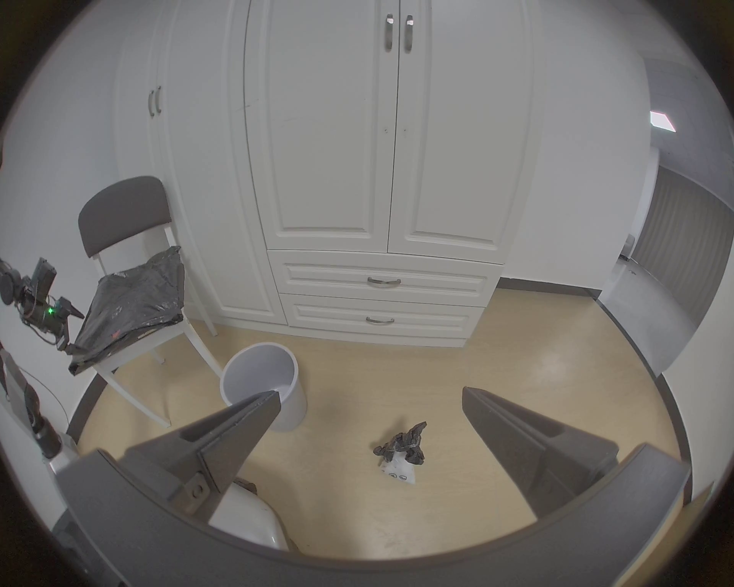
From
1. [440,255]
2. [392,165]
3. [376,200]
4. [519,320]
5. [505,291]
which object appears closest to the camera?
[392,165]

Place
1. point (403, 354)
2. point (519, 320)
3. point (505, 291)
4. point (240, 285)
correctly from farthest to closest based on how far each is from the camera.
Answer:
point (505, 291)
point (519, 320)
point (403, 354)
point (240, 285)

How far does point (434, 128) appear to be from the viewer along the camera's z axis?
0.373 meters

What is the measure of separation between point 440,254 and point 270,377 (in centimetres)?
69.9

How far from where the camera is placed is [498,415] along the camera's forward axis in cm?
6.1

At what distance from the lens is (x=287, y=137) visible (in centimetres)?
40.2

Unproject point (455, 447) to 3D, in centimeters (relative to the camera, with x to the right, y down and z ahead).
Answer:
(28.9, 49.7, 51.6)

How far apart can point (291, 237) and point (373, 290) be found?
31.9 centimetres

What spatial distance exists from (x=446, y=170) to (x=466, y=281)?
1.175 ft

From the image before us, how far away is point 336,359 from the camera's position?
0.797 meters

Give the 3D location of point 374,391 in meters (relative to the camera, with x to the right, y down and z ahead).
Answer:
(0.026, 0.357, 0.690)

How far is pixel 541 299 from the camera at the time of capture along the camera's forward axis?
118.2cm

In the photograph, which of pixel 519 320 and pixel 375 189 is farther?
pixel 519 320

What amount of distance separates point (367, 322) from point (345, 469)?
51.9 cm

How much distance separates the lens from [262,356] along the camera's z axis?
57.0 cm

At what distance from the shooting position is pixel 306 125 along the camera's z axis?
385mm

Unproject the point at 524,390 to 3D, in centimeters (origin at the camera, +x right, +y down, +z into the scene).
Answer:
(67.0, 40.6, 65.3)

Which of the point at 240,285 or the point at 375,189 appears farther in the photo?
the point at 240,285

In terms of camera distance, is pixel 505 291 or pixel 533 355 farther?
pixel 505 291

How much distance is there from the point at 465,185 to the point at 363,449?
0.819 m

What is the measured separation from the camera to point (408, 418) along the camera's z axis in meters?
0.608

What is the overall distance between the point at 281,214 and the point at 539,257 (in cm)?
153.2

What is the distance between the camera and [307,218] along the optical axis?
1.772 ft
